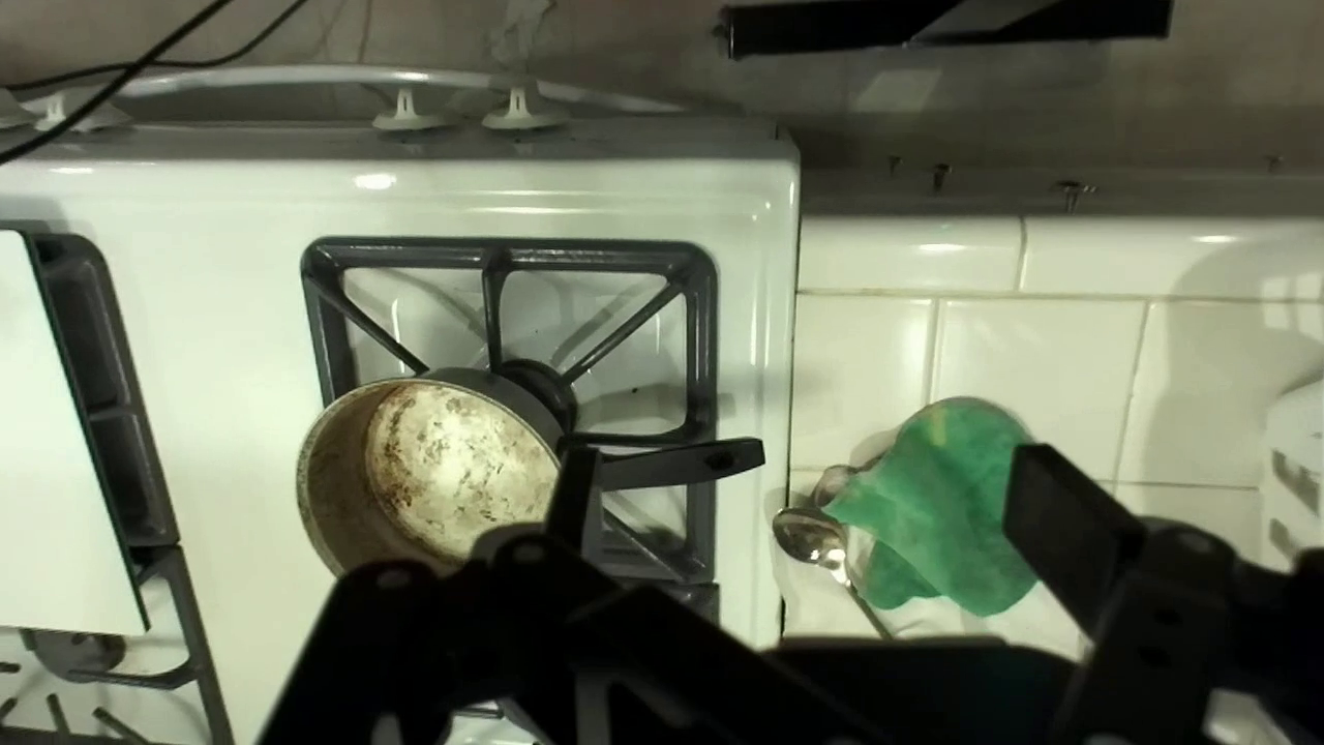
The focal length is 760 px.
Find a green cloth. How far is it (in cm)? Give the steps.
Position in the image: (946, 507)
Opposite edges: (927, 405), (931, 596)
Size in the image = √((931 − 927)² + (596 − 405)²) = 191 px
Actual size ≈ 11.6 cm
Depth = focal length × actual size / size in the image = 760 × 11.6 / 191 = 46.2 cm
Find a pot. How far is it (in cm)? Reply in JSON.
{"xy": [444, 455], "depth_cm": 50.7}
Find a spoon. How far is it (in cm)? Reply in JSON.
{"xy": [811, 536], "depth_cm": 49.0}
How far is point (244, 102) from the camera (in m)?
0.573
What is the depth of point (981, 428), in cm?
46.9
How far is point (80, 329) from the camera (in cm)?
52.5
